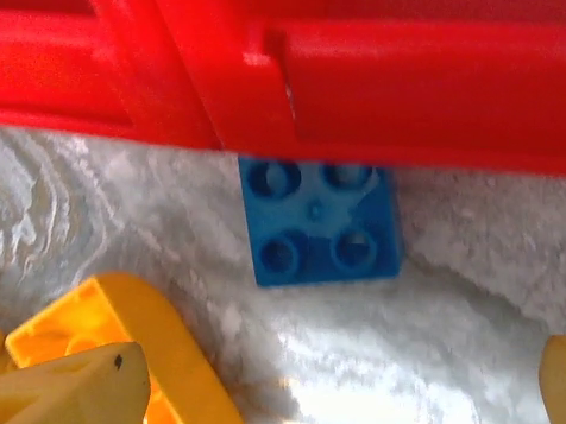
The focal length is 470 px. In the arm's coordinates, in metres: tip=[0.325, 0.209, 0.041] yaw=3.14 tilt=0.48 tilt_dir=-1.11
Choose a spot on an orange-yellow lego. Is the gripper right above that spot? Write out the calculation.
Orange-yellow lego: pixel (184, 378)
Going straight down, the gripper lands at: (365, 325)
Error right in the image: about -0.041 m
Error up in the image: about -0.010 m
Image right, in the arm's axes = (cos(yaw), sin(yaw)) = (cos(3.14), sin(3.14)) = (-1.000, 0.002)
Image up, in the arm's axes = (-sin(yaw), cos(yaw)) = (-0.002, -1.000)
Move = error right * image right + error up * image up = -0.041 * (-1.000, 0.002) + (-0.010) * (-0.002, -1.000) = (0.041, 0.010) m
New position = tip + move = (0.325, 0.209) + (0.041, 0.010) = (0.366, 0.219) m
Distance to move = sqrt(0.041^2 + 0.010^2) = 0.042 m
Lined up (within 0.02 m)? 0.042 >= 0.02, so no
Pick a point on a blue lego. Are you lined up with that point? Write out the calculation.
Blue lego: pixel (320, 223)
Going straight down, the gripper lands at: (365, 325)
Error right in the image: about -0.006 m
Error up in the image: about 0.028 m
Image right, in the arm's axes = (cos(yaw), sin(yaw)) = (cos(3.14), sin(3.14)) = (-1.000, 0.002)
Image up, in the arm's axes = (-sin(yaw), cos(yaw)) = (-0.002, -1.000)
Move = error right * image right + error up * image up = -0.006 * (-1.000, 0.002) + 0.028 * (-0.002, -1.000) = (0.006, -0.028) m
New position = tip + move = (0.325, 0.209) + (0.006, -0.028) = (0.331, 0.181) m
Distance to move = sqrt(0.006^2 + (-0.028)^2) = 0.029 m
Lined up (within 0.02 m)? 0.029 >= 0.02, so no
